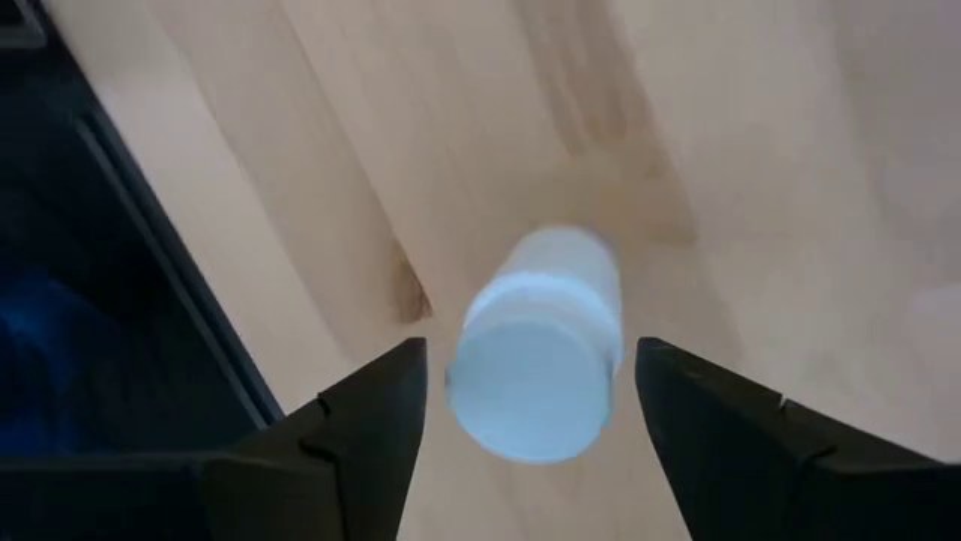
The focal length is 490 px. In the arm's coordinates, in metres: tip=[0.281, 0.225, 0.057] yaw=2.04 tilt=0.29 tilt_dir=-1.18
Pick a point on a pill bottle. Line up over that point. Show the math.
Pill bottle: pixel (536, 361)
Spot straight below the gripper: (529, 355)
Error right in the image ~ 0.004 m
Error up in the image ~ 0.005 m
Image right, in the arm's axes = (cos(yaw), sin(yaw)) = (cos(2.04), sin(2.04)) = (-0.452, 0.892)
Image up, in the arm's axes = (-sin(yaw), cos(yaw)) = (-0.892, -0.452)
Move = error right * image right + error up * image up = 0.004 * (-0.452, 0.892) + 0.005 * (-0.892, -0.452) = (-0.006, 0.001) m
Goal = tip + move = (0.281, 0.225) + (-0.006, 0.001) = (0.275, 0.226) m
Length of the move = sqrt((-0.006)**2 + 0.001**2) = 0.006 m
Lined up before moving (within 0.02 m)? 0.006 < 0.02, so yes
